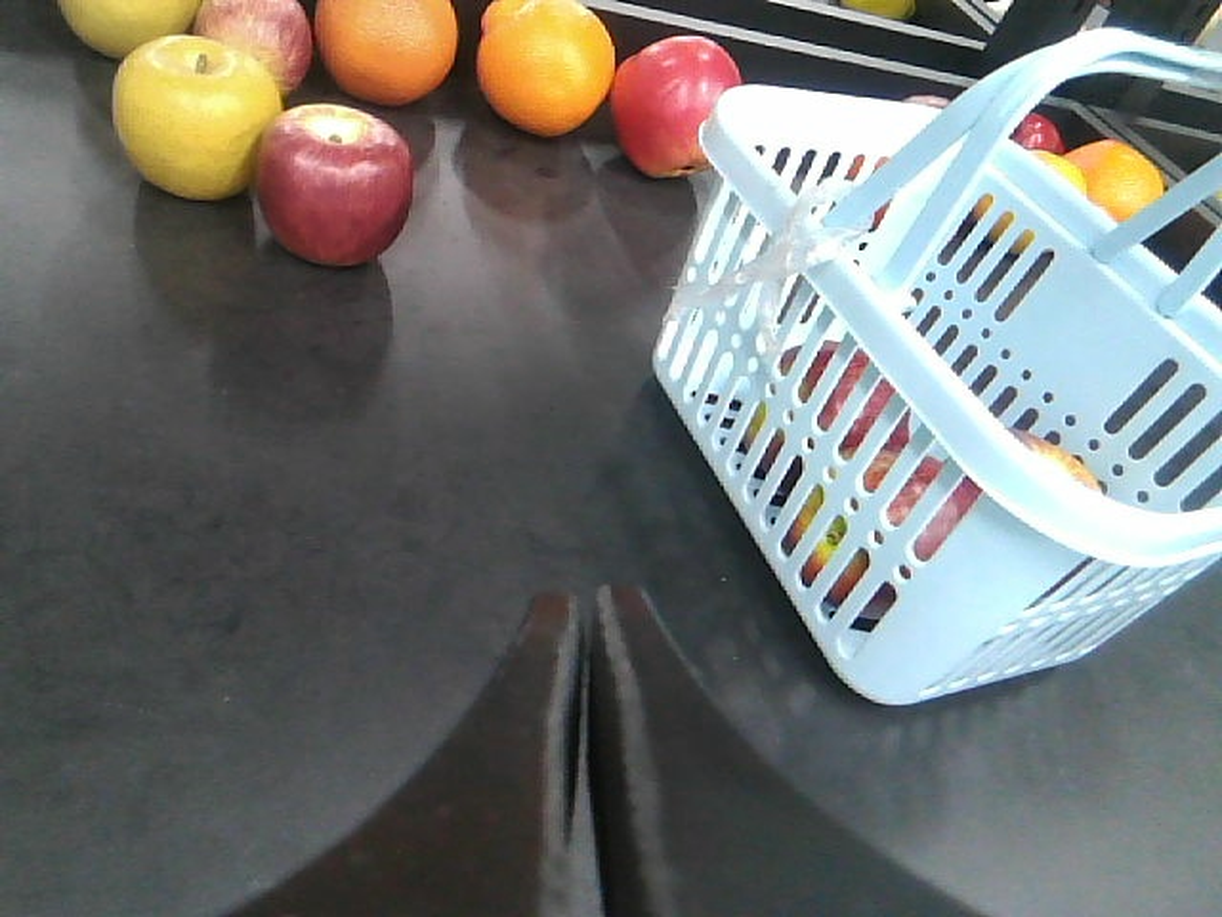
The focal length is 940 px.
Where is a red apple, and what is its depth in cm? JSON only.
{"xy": [333, 172], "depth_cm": 46.6}
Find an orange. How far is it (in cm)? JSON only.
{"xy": [388, 52], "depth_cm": 61.1}
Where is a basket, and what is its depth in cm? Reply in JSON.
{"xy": [867, 329], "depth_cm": 33.5}
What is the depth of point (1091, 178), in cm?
79.2
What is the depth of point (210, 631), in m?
0.337
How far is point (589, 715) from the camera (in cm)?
10.1
